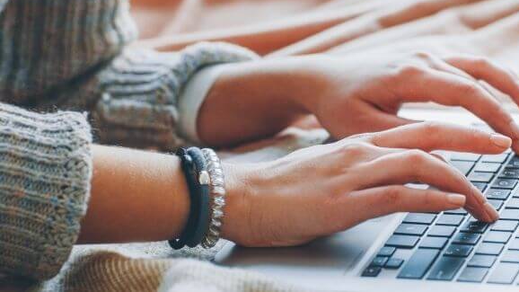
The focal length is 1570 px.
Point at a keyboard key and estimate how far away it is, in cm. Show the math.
Pixel: (418, 264)
Edge pixels: (398, 277), (436, 250)
Span in pixels = √((436 - 398)² + (277 - 250)²) = 47 px
Physical span ≈ 3.3 cm
Distance = focal length × physical span / span in pixels = 1570 × 3.3 / 47 = 110.2 cm
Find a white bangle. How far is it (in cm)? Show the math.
Pixel: (215, 198)
Edge pixels: (214, 245), (215, 152)
Span in pixels = √((215 - 214)² + (245 - 152)²) = 93 px
Physical span ≈ 6.9 cm
Distance = focal length × physical span / span in pixels = 1570 × 6.9 / 93 = 116.5 cm
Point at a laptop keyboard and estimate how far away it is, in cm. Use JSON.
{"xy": [518, 206], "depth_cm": 117.7}
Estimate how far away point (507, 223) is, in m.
1.15
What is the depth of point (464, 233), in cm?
113.4
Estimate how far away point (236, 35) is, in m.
1.71
